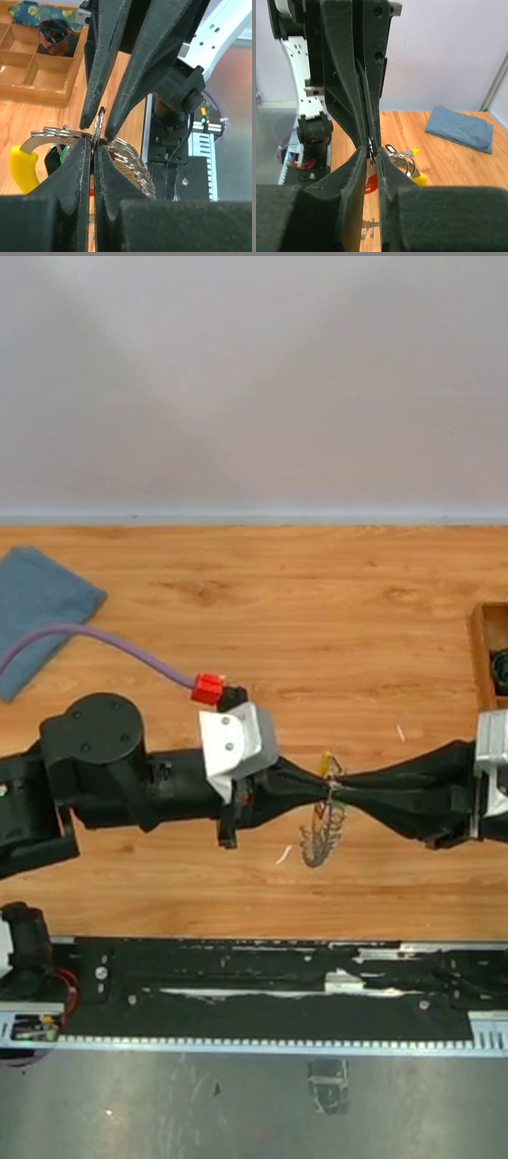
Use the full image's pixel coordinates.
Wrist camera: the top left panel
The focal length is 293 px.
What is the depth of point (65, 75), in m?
0.63
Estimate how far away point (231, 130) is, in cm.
55.3
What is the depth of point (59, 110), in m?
0.59
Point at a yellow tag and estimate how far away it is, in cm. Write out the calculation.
Pixel: (24, 165)
Endpoints: (11, 170), (35, 168)
Size in pixels = √((35 - 11)² + (170 - 168)²) = 24 px
Actual size ≈ 1.6 cm
Depth = focal length · actual size / size in pixels = 293 · 1.6 / 24 = 19.5 cm
